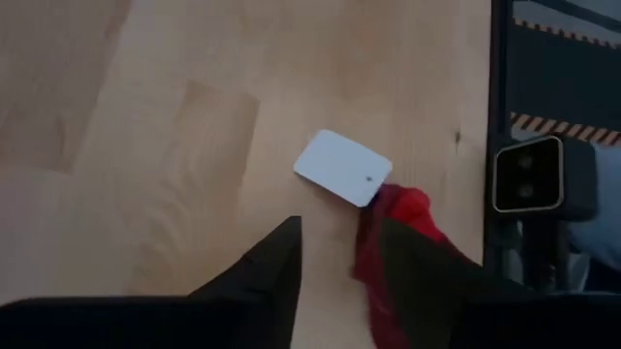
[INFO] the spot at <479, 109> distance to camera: 22.9 cm
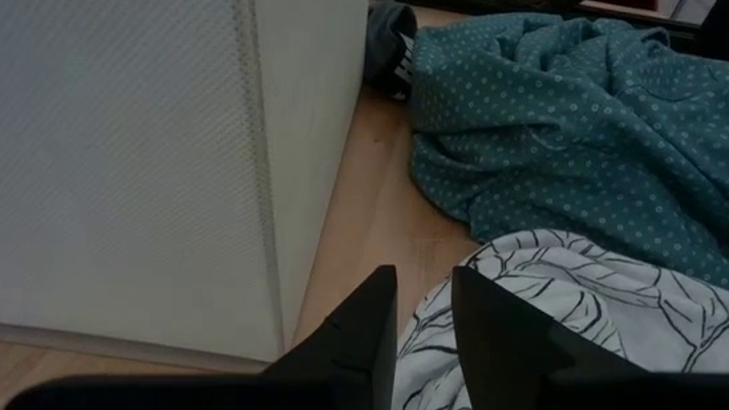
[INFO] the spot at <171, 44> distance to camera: 10.1 cm
